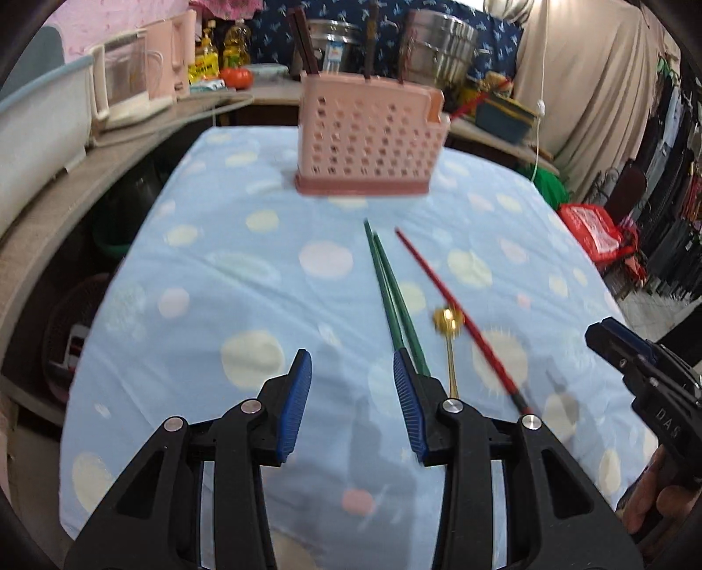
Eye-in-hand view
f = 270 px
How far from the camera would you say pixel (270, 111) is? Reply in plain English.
Roughly 59.5 cm.
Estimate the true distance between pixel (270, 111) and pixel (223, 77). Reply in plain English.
Roughly 24.8 cm in a straight line.
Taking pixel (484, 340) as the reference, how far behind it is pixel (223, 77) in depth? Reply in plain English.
by 37.1 cm
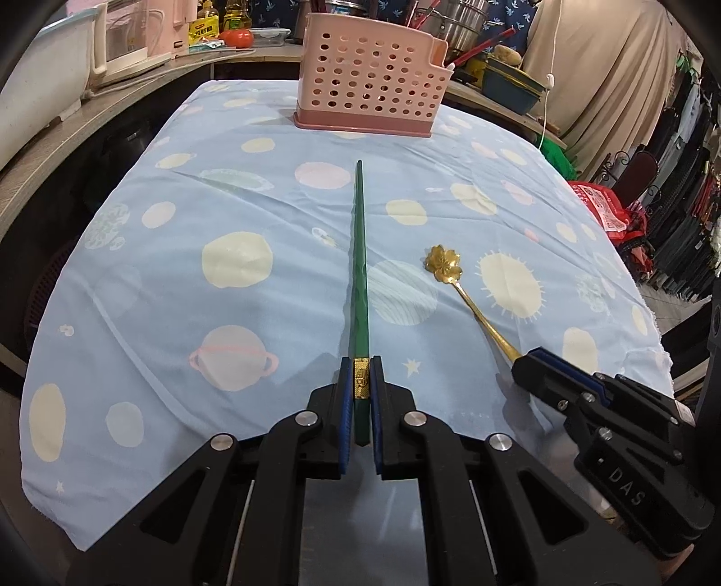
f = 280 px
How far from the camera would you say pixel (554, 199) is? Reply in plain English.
Roughly 32.5 cm.
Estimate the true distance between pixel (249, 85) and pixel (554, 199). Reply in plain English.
Roughly 55.4 cm in a straight line.
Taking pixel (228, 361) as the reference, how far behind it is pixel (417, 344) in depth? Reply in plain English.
by 2.7 cm
